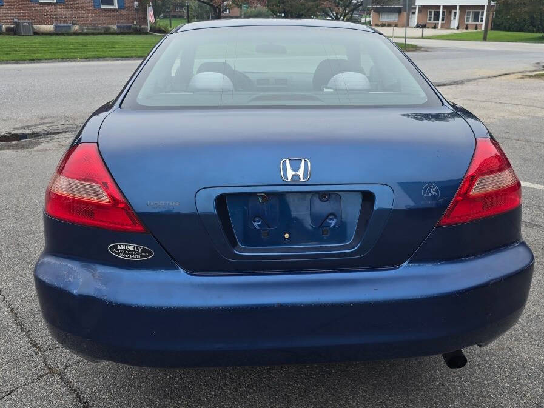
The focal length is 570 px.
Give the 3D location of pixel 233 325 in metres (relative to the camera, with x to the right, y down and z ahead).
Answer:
(-0.12, 0.39, 1.84)

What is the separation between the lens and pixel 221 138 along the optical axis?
1938 millimetres

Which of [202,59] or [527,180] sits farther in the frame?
[527,180]

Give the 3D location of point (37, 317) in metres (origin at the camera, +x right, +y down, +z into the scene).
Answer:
(-1.20, 0.58, 2.99)

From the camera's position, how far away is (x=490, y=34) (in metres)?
47.8

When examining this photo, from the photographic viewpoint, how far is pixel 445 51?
2608 centimetres

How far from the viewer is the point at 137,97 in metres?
2.42

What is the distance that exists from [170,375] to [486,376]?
1366mm

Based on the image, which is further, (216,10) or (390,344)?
(216,10)

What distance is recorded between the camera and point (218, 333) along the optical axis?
6.07 ft

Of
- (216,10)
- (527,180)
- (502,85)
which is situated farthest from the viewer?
(216,10)

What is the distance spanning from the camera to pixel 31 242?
393cm

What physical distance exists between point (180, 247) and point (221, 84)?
1.01 m

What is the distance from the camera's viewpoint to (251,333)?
1.85m

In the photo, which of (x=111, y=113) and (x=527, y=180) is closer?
(x=111, y=113)

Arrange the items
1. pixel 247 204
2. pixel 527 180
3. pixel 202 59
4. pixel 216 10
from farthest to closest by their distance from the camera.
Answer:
pixel 216 10
pixel 527 180
pixel 202 59
pixel 247 204

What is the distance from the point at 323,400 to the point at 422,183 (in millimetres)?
1015

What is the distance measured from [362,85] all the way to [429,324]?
1.22 m

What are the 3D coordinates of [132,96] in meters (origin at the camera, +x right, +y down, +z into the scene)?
(-0.60, -0.46, 2.43)

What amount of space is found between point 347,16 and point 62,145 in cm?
3325

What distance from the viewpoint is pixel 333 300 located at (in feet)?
6.05

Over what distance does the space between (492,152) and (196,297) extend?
46.1 inches

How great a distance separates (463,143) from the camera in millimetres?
2004
